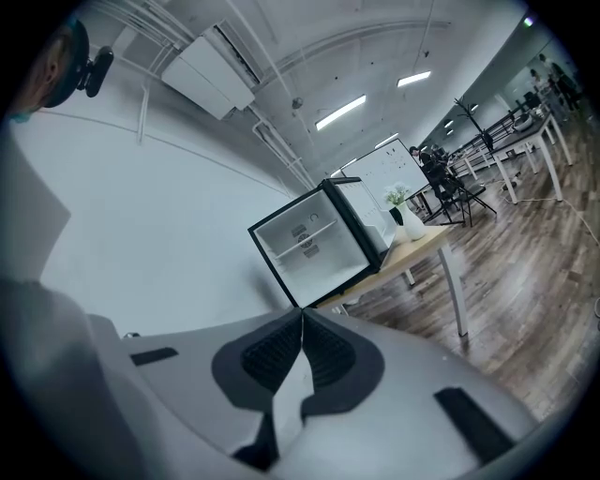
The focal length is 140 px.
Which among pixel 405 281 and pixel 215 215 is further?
pixel 405 281

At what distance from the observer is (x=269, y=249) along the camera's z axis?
667 millimetres

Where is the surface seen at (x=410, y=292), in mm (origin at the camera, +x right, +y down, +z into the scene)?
(1185, 595, 1291)

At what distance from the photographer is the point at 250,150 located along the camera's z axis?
2.40 meters

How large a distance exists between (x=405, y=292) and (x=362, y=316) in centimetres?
57.1

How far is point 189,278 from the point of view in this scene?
479mm

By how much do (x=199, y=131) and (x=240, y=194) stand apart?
40.46 inches

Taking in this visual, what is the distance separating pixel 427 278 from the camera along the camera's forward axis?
4.172 feet

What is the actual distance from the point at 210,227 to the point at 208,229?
2.4cm

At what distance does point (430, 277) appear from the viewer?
1247mm

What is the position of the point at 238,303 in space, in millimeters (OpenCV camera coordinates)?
(-322, 316, 626)

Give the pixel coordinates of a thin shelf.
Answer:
(319, 232)

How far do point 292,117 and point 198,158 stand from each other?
8.862 feet

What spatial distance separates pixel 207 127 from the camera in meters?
1.42

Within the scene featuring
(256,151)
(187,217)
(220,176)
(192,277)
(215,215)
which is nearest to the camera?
(192,277)

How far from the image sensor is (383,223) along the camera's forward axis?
790 millimetres

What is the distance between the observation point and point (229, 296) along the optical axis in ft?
1.97

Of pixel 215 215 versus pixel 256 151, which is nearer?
pixel 215 215
